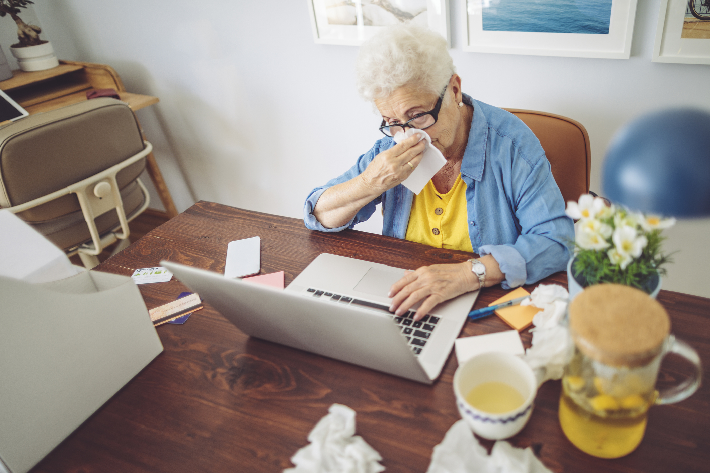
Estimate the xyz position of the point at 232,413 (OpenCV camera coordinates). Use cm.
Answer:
(-22, 31, 82)

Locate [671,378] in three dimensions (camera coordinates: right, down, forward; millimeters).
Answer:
(518, 233, 756)

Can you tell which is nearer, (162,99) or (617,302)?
(617,302)

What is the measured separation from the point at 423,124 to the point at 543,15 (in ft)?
2.37

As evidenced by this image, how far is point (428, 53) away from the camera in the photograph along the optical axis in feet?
3.80

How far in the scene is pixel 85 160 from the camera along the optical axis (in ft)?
6.21

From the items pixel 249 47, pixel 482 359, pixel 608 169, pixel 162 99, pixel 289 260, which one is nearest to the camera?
pixel 608 169

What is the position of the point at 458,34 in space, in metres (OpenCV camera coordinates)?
(0.39, -0.77, 1.76)

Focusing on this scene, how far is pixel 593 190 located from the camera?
181cm

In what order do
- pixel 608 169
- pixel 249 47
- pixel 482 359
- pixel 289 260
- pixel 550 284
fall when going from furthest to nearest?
pixel 249 47 > pixel 289 260 > pixel 550 284 > pixel 482 359 > pixel 608 169

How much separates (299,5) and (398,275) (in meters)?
1.50

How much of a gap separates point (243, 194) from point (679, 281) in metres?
2.32

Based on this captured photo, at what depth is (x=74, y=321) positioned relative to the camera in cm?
82

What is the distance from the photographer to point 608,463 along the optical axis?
25.6 inches

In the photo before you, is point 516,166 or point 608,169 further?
point 516,166

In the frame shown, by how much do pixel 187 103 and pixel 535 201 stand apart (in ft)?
7.30

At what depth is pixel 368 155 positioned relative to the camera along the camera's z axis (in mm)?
1437

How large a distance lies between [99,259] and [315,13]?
2.18 m

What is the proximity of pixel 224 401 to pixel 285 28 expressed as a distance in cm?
181

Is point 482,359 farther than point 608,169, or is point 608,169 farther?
point 482,359

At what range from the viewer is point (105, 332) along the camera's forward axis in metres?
0.87

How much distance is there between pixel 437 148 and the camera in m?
1.22

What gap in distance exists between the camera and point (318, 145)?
241 cm
